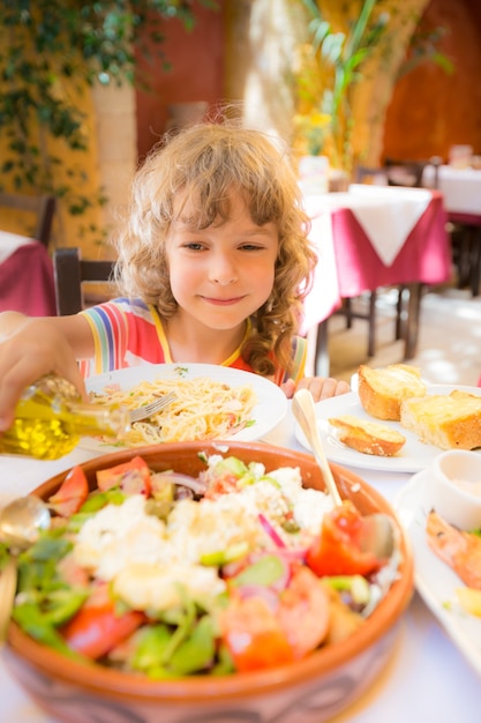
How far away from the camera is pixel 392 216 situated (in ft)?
10.7

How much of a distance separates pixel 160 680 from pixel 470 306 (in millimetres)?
5209

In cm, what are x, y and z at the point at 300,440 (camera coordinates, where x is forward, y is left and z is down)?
(85, -8, 11)

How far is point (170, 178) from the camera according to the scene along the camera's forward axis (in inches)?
50.8

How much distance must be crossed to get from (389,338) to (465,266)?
6.00 feet

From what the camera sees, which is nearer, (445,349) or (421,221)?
(421,221)

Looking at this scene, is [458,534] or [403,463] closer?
[458,534]

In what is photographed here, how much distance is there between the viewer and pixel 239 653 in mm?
406

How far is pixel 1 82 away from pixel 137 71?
142cm

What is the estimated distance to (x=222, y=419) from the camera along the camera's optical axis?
3.18ft

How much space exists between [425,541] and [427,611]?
78mm

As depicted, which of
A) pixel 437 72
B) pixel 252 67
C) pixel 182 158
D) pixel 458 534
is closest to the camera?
pixel 458 534

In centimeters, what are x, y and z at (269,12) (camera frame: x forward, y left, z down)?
(573, -27, -327)

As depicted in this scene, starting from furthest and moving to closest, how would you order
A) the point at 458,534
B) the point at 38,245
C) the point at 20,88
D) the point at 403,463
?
the point at 20,88 > the point at 38,245 > the point at 403,463 > the point at 458,534

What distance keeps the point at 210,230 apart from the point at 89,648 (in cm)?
94

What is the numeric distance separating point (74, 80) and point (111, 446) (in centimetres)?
427

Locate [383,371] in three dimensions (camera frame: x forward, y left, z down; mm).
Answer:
(1069, -250, 17)

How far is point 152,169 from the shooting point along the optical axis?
4.64 feet

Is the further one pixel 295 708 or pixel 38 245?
pixel 38 245

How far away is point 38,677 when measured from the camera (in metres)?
0.39

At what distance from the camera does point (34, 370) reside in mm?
696

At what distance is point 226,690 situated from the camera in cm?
36

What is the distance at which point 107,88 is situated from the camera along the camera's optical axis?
4.51 metres
